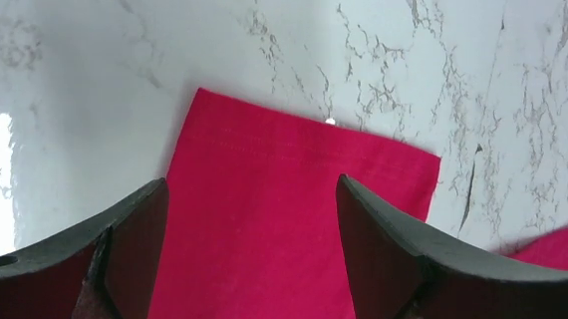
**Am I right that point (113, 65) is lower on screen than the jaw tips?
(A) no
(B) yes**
A

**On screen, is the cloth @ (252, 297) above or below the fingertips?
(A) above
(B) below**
B

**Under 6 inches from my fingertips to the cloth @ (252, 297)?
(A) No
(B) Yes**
B

